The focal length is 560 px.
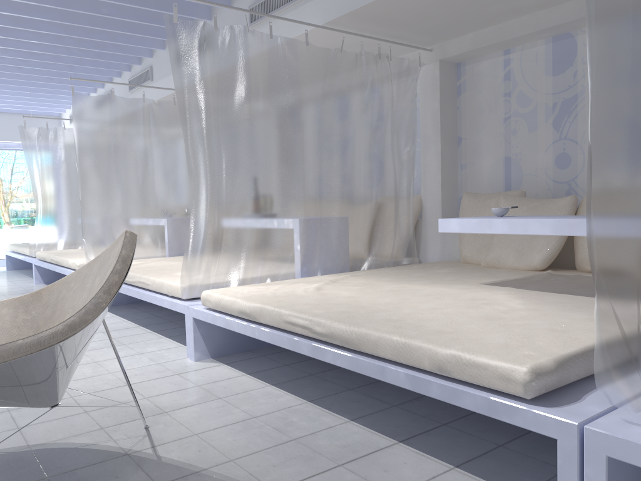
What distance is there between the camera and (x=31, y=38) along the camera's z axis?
521 centimetres

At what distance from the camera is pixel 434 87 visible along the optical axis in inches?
164

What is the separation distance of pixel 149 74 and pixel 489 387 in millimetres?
5468

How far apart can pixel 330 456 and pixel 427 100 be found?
10.1 feet

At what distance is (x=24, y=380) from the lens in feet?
5.17

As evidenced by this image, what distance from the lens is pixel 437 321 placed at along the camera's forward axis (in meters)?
1.97

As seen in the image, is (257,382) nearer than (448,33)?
Yes

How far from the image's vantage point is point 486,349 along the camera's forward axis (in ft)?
5.24

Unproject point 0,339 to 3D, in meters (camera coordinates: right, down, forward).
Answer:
(-1.21, 0.37, 2.09)

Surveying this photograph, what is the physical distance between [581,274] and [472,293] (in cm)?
98

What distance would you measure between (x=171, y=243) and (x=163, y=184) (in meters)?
0.57

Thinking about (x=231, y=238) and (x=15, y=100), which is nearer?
(x=231, y=238)

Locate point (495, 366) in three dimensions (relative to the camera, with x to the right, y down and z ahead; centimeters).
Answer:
(47, 34, 149)

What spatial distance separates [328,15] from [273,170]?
42.3 inches

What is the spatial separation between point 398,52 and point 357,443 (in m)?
3.25

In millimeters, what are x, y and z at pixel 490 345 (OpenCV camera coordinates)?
(503, 310, 1644)

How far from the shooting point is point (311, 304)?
2.43m

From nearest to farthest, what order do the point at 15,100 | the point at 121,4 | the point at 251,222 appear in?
the point at 251,222 < the point at 121,4 < the point at 15,100

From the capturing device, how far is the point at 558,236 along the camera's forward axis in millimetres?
3235

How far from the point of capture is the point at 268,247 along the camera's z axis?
11.1ft

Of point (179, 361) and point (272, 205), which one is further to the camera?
point (272, 205)

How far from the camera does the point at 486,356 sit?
5.04 feet

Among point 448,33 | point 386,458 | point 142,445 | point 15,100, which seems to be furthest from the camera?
point 15,100
